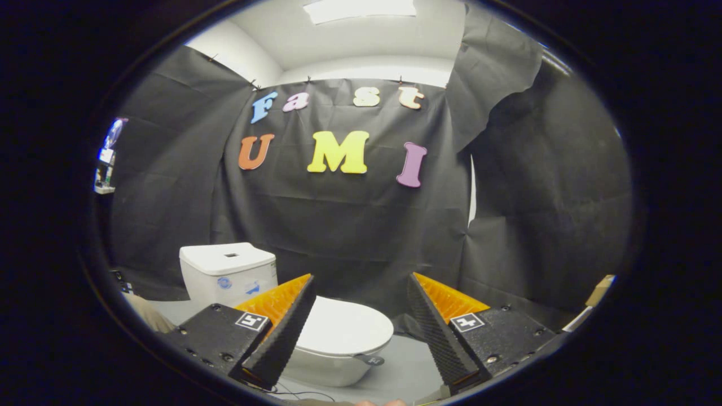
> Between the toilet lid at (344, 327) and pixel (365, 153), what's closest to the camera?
the toilet lid at (344, 327)
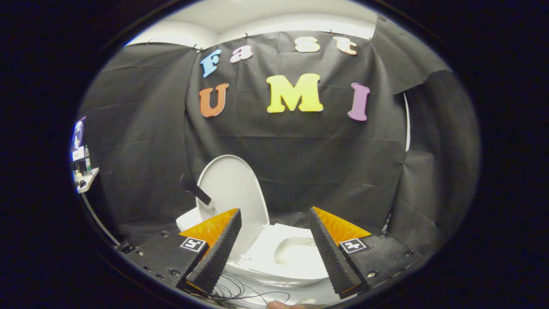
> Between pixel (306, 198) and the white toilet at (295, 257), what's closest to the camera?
the white toilet at (295, 257)
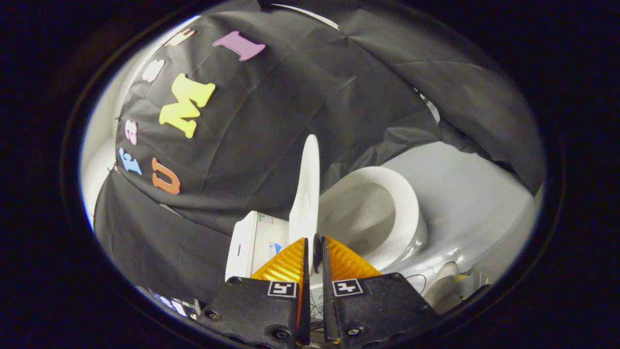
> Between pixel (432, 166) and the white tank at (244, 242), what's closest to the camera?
the white tank at (244, 242)
